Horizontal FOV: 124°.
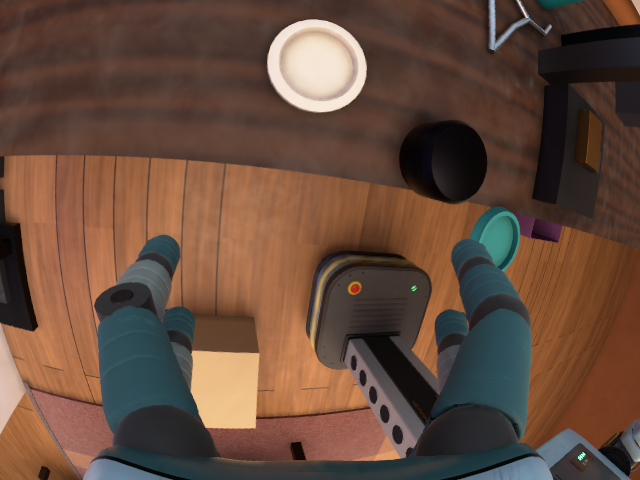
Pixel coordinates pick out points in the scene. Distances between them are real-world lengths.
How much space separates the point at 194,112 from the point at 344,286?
0.793 meters

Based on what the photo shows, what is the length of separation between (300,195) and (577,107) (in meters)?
0.918

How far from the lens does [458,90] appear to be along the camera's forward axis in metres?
0.311

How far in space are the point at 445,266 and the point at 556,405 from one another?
3.979 m

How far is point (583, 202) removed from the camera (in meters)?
0.378

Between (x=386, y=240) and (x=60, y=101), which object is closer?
(x=60, y=101)

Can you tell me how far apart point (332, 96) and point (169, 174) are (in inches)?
34.11

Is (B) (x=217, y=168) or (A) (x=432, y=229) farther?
(A) (x=432, y=229)

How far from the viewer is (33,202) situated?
78.5 cm

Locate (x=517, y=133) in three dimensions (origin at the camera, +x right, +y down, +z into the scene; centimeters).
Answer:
(29.5, -15.9, 35.4)

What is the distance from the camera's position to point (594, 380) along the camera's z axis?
117.25 inches

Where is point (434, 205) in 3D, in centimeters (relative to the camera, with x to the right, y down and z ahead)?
(51.7, -15.6, 126.2)

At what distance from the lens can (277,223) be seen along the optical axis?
1.096 metres

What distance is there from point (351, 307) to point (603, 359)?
5.169m

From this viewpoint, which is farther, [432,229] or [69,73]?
[432,229]

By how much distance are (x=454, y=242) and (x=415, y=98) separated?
1.202 metres

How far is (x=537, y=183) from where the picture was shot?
384 millimetres

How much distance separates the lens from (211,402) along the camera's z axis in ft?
3.129

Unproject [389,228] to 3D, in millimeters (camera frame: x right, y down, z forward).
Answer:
(295, -49, 1230)

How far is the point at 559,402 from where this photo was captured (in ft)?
9.501

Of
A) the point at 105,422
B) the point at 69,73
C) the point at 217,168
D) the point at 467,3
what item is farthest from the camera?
the point at 105,422

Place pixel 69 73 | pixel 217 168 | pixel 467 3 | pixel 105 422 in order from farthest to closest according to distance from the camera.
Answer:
pixel 105 422, pixel 217 168, pixel 467 3, pixel 69 73

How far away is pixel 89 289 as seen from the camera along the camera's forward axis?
3.110 ft
